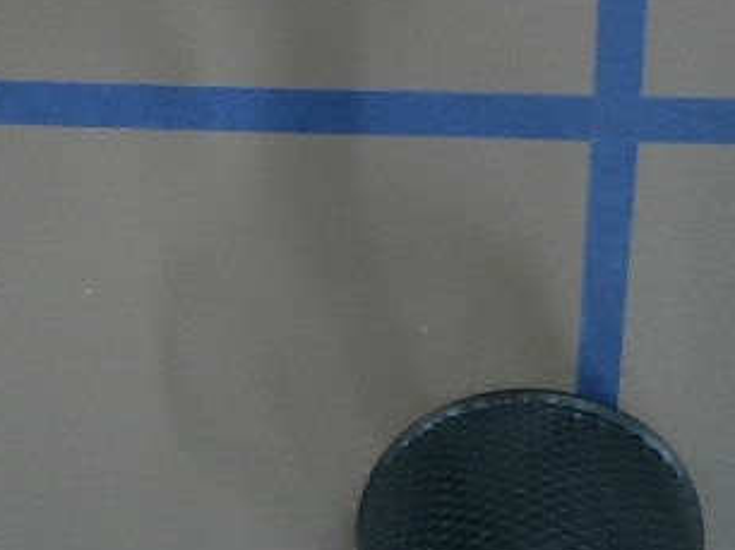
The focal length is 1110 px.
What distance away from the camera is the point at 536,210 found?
24.2cm

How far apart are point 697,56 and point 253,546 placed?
0.520 feet

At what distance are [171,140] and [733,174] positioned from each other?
12.2 centimetres

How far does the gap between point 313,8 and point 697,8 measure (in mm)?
79

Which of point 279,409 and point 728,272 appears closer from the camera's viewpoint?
point 728,272

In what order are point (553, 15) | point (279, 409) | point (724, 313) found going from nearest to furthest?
point (553, 15)
point (724, 313)
point (279, 409)

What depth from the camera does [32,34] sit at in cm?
23.8

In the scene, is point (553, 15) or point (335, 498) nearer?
point (553, 15)

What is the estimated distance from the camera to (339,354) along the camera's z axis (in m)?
0.261

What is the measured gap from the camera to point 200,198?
0.249 m

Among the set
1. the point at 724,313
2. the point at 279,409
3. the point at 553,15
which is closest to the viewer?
the point at 553,15

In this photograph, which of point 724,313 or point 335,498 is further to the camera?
point 335,498

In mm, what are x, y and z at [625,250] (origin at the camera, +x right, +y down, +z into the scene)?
(57, -5, 244)

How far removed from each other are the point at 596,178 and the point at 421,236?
40 millimetres

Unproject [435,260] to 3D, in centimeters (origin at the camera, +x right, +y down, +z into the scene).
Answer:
(1.5, -0.3, 24.9)

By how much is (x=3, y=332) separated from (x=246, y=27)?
95 mm

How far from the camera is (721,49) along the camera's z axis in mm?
225

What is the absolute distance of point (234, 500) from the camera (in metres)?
0.279

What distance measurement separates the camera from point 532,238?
0.245 m

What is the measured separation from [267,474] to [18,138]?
0.323 feet

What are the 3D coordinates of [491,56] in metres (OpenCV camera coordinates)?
(0.026, -0.046, 0.230)

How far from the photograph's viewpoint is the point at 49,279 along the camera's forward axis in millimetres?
260

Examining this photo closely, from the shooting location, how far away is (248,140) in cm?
24.2
